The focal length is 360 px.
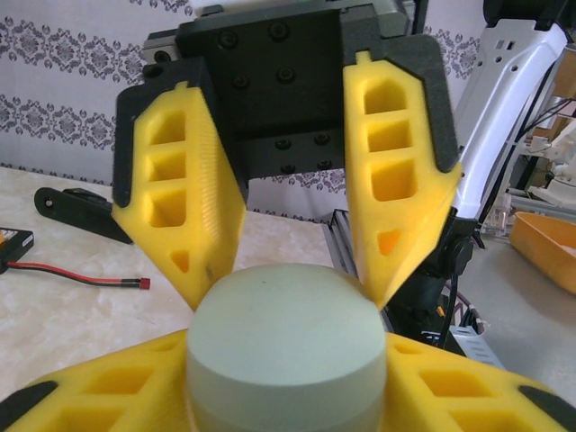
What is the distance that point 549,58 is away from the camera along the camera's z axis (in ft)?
1.088

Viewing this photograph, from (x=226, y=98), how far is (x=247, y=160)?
0.030m

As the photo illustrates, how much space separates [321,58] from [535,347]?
0.503m

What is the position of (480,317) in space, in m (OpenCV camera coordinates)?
(0.269, 0.133, 0.476)

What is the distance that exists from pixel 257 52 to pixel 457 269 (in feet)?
1.215

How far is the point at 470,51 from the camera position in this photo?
0.643 meters

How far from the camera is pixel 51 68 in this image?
2.076 ft

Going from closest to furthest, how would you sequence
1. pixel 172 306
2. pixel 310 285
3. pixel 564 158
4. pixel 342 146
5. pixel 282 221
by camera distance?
pixel 310 285 < pixel 342 146 < pixel 172 306 < pixel 282 221 < pixel 564 158

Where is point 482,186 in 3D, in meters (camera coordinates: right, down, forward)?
(0.215, -0.035, 0.377)

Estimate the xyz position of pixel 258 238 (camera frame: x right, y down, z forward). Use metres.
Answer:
(-0.037, 0.030, 0.569)

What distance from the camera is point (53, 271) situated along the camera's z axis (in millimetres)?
376

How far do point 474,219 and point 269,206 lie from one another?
1.417ft

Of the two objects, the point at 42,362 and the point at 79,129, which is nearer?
the point at 42,362

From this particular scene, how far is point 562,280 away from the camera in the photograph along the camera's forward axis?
60.1 cm

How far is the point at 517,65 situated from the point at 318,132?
307 millimetres

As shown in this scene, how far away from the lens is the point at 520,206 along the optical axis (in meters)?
1.082

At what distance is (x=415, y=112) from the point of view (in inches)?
3.49

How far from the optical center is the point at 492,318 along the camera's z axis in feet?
1.607

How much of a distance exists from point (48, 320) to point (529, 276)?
738 mm

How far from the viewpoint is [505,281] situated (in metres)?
0.603

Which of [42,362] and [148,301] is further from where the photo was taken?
[148,301]

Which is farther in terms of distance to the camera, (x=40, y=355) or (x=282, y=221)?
(x=282, y=221)

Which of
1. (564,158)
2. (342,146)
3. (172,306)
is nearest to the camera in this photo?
(342,146)
